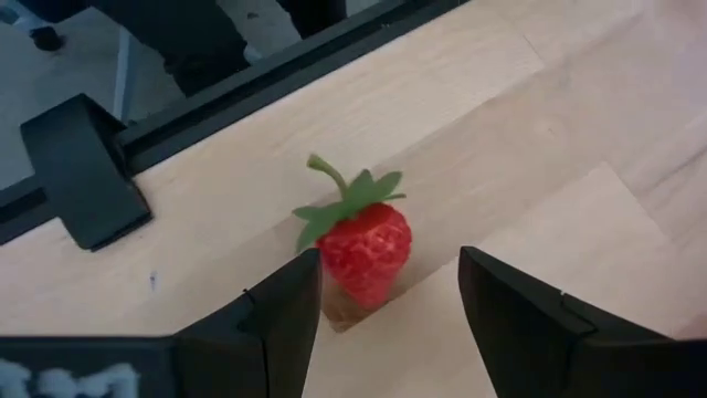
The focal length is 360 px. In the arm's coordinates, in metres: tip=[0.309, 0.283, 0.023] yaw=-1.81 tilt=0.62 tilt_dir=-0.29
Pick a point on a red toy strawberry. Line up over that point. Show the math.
Red toy strawberry: pixel (357, 228)
Where the gripper would land: (390, 261)
Gap right in the image ≈ -0.010 m
Gap up in the image ≈ 0.011 m
Image right, in the arm's axes = (cos(yaw), sin(yaw)) = (cos(-1.81), sin(-1.81)) = (-0.237, -0.972)
Image up, in the arm's axes = (-sin(yaw), cos(yaw)) = (0.972, -0.237)
Move = gap right × image right + gap up × image up = -0.010 × (-0.237, -0.972) + 0.011 × (0.972, -0.237) = (0.013, 0.007) m
Target = tip + move = (0.309, 0.283) + (0.013, 0.007) = (0.322, 0.290) m
Length of the move = √(0.013² + 0.007²) = 0.015 m
Lined up before the move (within 0.02 m)? 0.015 < 0.02, so yes
